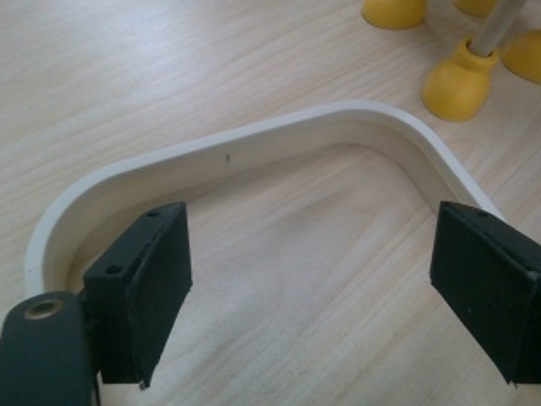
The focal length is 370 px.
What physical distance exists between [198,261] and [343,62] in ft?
0.519

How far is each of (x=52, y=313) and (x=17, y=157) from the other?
15.1 cm

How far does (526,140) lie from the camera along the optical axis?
214 millimetres

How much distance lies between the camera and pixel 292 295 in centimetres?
15.9

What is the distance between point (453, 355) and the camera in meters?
0.151

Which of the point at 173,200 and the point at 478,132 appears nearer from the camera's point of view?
the point at 173,200

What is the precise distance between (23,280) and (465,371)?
0.607 ft

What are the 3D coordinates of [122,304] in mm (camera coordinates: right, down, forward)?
(-27, 18, 66)

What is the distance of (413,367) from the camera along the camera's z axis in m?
0.147

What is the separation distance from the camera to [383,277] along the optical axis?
0.543 feet

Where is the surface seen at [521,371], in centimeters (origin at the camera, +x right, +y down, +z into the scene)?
(4.8, 3.2, 7.0)

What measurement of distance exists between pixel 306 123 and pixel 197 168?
0.053 metres

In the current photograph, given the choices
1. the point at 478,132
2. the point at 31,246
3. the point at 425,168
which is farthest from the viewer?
the point at 478,132

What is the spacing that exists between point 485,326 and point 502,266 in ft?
0.050

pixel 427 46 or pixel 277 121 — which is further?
pixel 427 46

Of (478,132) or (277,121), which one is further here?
(478,132)

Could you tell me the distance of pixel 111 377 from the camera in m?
0.069

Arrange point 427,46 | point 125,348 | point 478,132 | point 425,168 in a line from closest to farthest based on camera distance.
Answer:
point 125,348, point 425,168, point 478,132, point 427,46

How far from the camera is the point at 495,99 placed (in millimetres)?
230

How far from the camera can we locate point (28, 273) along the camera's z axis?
123mm

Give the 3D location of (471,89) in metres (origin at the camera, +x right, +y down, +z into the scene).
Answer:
(0.115, -0.065, 0.208)

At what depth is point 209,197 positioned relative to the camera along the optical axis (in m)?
0.180
